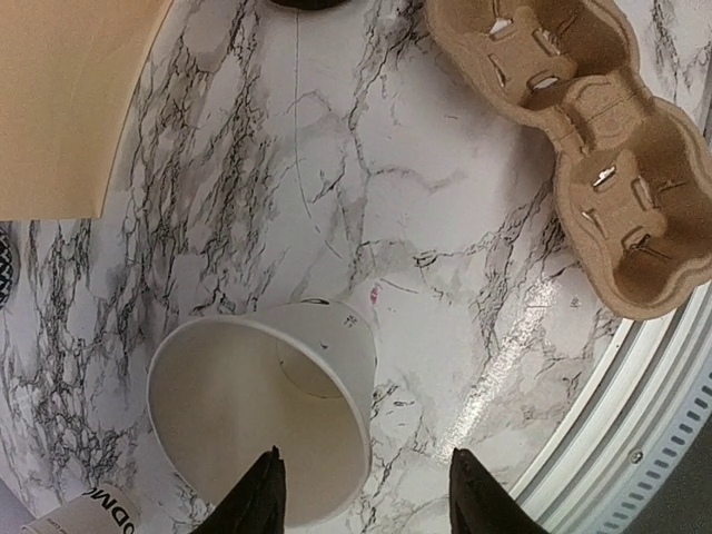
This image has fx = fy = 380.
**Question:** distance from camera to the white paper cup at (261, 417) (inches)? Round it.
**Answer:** 7

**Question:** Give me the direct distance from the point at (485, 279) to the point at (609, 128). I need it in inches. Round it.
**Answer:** 4

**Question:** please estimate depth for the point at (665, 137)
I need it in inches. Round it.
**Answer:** 6

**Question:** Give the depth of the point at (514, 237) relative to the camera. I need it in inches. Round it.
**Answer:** 8

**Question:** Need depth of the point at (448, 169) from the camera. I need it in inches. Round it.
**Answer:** 8

